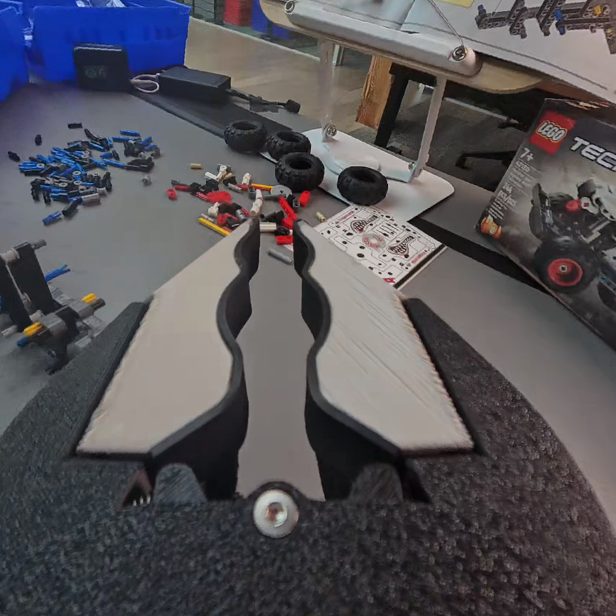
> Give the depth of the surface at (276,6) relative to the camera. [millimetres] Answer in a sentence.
From the lens, the surface at (276,6) is about 408 mm away.
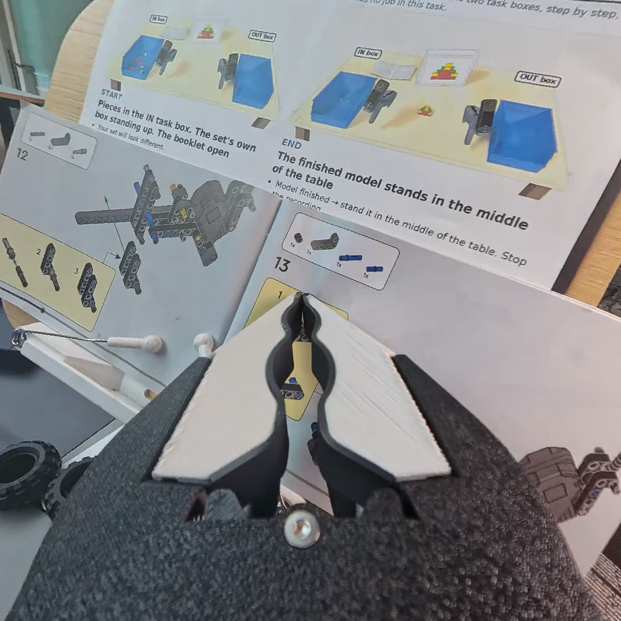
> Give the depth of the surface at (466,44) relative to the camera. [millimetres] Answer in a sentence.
From the lens, the surface at (466,44) is about 143 mm away.
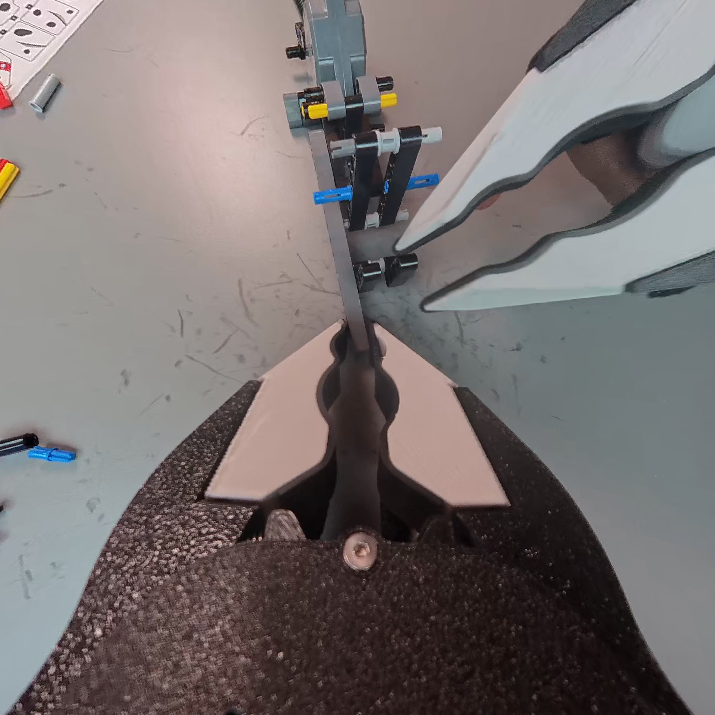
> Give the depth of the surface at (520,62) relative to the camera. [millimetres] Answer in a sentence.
From the lens, the surface at (520,62) is about 197 mm away.
